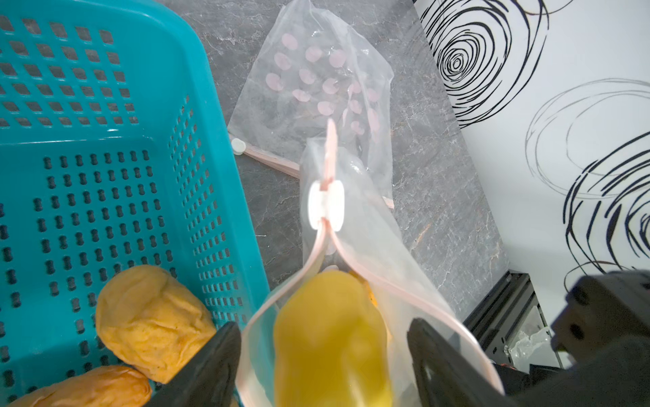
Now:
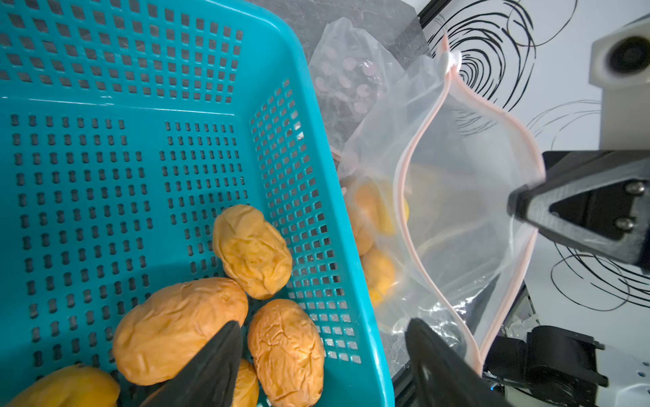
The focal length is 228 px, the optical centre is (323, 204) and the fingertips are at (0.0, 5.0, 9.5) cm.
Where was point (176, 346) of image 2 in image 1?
out of view
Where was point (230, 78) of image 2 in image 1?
[122, 94]
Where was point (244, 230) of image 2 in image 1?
[124, 314]
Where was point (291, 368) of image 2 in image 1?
out of view
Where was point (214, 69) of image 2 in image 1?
[91, 85]
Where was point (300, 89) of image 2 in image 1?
[197, 106]
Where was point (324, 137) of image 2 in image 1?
[230, 175]
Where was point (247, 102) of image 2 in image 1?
[162, 120]
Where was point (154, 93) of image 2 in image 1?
[14, 123]
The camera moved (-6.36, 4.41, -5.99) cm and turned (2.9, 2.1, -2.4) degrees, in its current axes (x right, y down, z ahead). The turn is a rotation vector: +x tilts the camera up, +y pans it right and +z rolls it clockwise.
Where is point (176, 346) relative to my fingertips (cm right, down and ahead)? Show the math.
Match in image 1: out of view, so can't triangulate
Depth: about 15.6 cm
Right of the camera: about -10.1 cm
Down from the camera: about 9.1 cm
From the fingertips = (right, down, depth) - fingertips = (-10.1, 9.1, 15.6) - (0.0, 5.0, 9.5) = (-10.1, 4.1, 6.1) cm
If I closed now, would that point be between the fingertips? no
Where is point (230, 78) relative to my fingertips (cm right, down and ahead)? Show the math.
Match in image 1: (122, 94)
Lens distortion: small
Corrected for the turn = (122, 94) rotated by (-2.9, -2.1, 2.4) degrees = (116, 96)
Parallax in x = 116 - 230 = -114 px
Pixels from centre = 116 - 323 = -207 px
Depth = (focal length * move right - pixels from centre * move ahead) / parallax = (228 * (-6.36) - (-207) * (-5.99)) / (-114) = (-1450.08 - 1239.93) / (-114) = -2690.01 / (-114) = 23.6 cm
Right of the camera: about -9.7 cm
Down from the camera: about -12.2 cm
From the fingertips = (right, down, depth) - fingertips = (-9.7, -12.2, 23.6) - (0.0, 5.0, 9.5) = (-9.7, -17.2, 14.1) cm
If I closed now, would that point be between the fingertips? no
